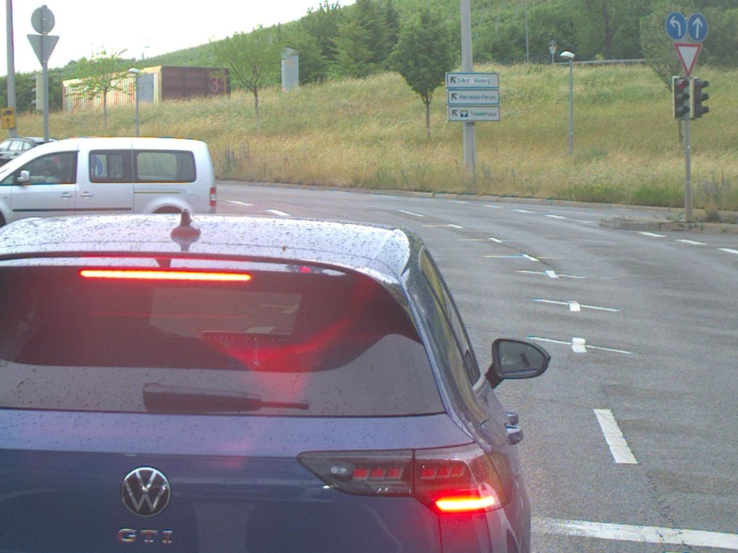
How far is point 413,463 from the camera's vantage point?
4.74 m

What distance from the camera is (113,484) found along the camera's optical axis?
4.72 meters

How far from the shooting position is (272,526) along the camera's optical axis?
4.71 m

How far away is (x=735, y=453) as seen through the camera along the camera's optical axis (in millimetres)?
13484

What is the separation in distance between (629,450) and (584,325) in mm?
9536

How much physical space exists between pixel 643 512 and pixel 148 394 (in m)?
6.34

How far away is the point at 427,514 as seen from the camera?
4778 millimetres

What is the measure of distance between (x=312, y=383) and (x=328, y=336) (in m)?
0.18

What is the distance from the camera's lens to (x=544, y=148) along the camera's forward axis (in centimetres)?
7862

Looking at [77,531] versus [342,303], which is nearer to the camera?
[77,531]

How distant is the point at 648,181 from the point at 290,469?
56.6 meters

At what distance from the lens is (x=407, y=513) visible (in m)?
4.72

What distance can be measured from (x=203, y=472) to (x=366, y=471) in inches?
13.9

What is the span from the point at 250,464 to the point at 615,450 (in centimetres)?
910

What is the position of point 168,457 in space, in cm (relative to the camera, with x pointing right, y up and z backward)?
(-44, -39, -470)

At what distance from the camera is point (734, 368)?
18.9 metres

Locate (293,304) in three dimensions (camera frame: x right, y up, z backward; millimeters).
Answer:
(-174, -64, -5016)

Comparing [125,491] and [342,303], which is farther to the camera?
[342,303]

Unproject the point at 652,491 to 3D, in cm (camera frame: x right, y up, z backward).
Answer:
(150, -114, -1165)

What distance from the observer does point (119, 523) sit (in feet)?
15.4
